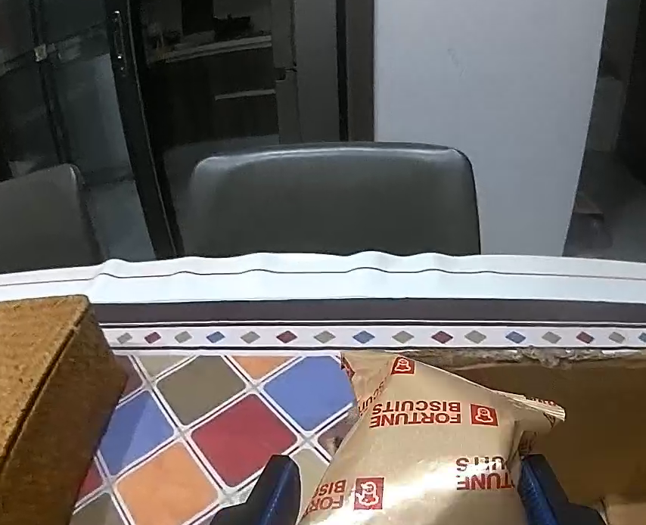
Q: Check whether the distance from the camera to the table @ (563, 284) is below 240 mm.
A: no
Q: When you look at this picture and think about how far things are from the camera, which would you say is nearer, pixel (73, 239) or pixel (641, 29)? Answer in a sentence.
A: Checking pixel (73, 239) against pixel (641, 29), the one with less depth is pixel (73, 239).
Q: Camera distance of pixel (85, 413)? A rough figure will do. Tell me briefly.
A: Pixel (85, 413) lies at roughly 335 mm from the camera.
Q: What depth would a depth sensor at the camera report for pixel (36, 163)? A rough figure will do. Tell me briefly.
A: The z-distance from the camera to pixel (36, 163) is 1507 mm.
Q: Would you say pixel (260, 171) sits under 300 mm away from the camera?
A: no
Q: From the table @ (563, 284), how far is pixel (85, 413)? A rough figure will do. Answer in a sentence.
A: The actual distance between the table @ (563, 284) and pixel (85, 413) is close to 496 mm.
Q: Verify: pixel (257, 26) has smaller depth from the camera than pixel (488, 499).
A: no
Q: Measure pixel (641, 29) to pixel (260, 171), straight line. A rough figure will do. Tell me briefly.
A: Straight-line distance, pixel (641, 29) to pixel (260, 171): 3257 mm.
